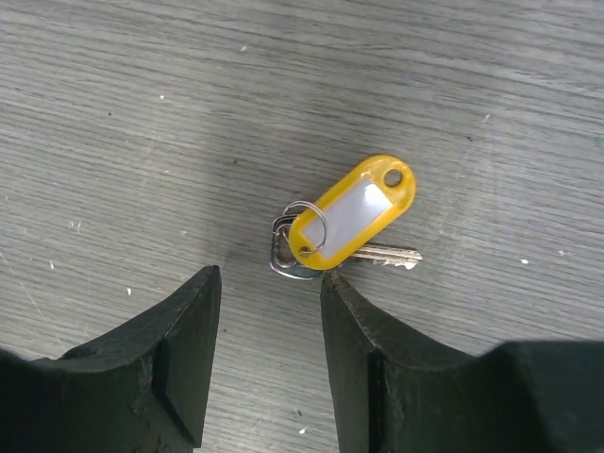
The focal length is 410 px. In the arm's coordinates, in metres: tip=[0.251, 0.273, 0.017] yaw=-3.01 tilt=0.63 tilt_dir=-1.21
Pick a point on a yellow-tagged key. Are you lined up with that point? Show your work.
Yellow-tagged key: at (372, 195)
Spot straight below the gripper: (271, 275)
Error right in the picture ~ 0.035 m
Error up in the picture ~ 0.033 m
Picture right, in the arm's axes = (cos(yaw), sin(yaw)) = (cos(-3.01), sin(-3.01)) = (-0.991, -0.131)
Picture up, in the arm's axes = (-sin(yaw), cos(yaw)) = (0.131, -0.991)
Move = error right * picture right + error up * picture up = 0.035 * (-0.991, -0.131) + 0.033 * (0.131, -0.991) = (-0.030, -0.037) m
Target = tip + move = (0.251, 0.273) + (-0.030, -0.037) = (0.221, 0.236) m
Distance to move = sqrt((-0.030)**2 + (-0.037)**2) = 0.048 m
Lined up (within 0.02 m)? 0.048 >= 0.02, so no
